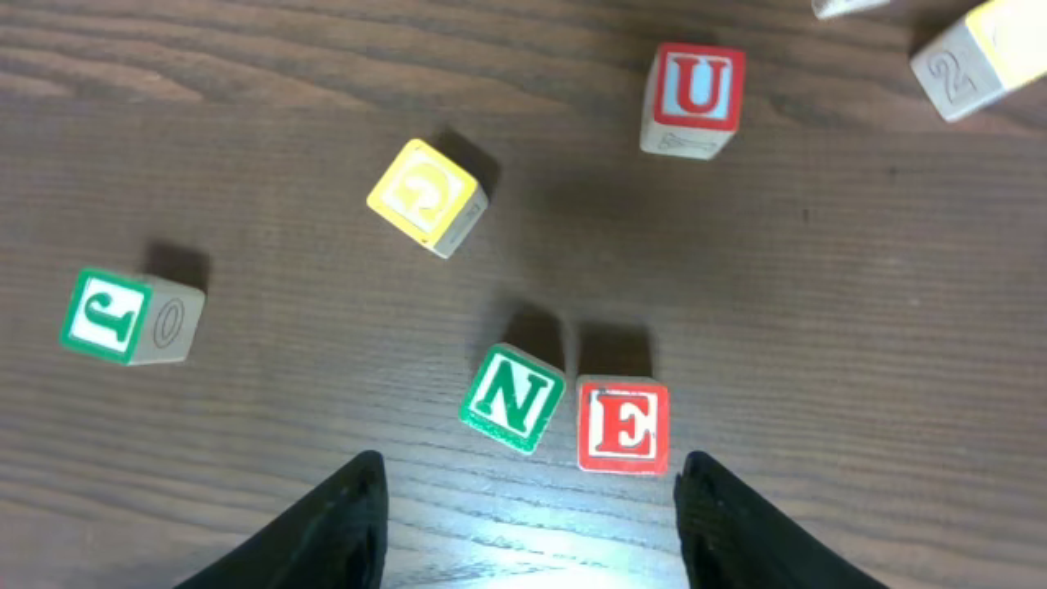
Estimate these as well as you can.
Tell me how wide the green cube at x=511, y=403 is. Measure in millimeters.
The green cube at x=511, y=403: about 29 millimeters.
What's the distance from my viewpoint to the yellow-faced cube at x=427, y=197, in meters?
Roughly 0.189 meters.
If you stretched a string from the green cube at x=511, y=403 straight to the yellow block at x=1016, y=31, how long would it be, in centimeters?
21.3 centimeters
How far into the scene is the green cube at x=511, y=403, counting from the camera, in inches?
It's about 7.2 inches away.
